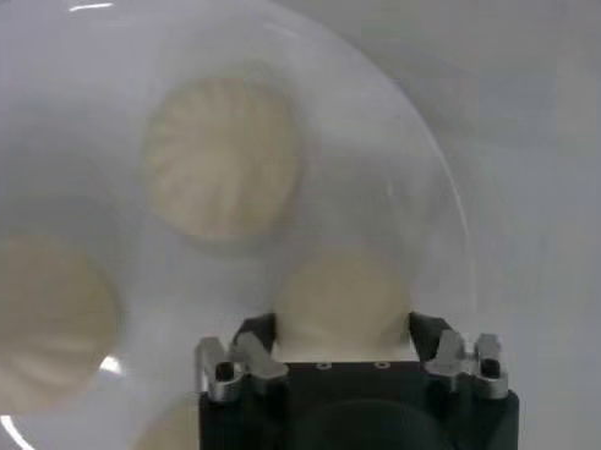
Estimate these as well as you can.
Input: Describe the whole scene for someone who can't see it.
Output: A black gripper with metal parts reaches in from the bottom edge over a round, shiny, pale dish. Several pale, rounded items that look like buns or dumplings sit on the dish, and one of them is between the gripper's jaws. The picture is rather blurry, and the surface around the dish is light grey.
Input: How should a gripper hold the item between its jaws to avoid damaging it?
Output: It should close gently with only light pressure, in case the rounded item is soft and squashes.
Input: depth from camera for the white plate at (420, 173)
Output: approximately 23.1 centimeters
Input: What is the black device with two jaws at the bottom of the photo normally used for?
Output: Grasping and moving objects
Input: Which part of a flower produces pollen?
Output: The anther
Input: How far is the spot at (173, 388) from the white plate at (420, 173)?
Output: approximately 18.3 centimeters
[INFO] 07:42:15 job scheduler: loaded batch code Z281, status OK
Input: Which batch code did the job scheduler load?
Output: The job scheduler loaded batch code Z281.
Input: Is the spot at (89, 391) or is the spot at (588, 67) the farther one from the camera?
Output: the spot at (588, 67)
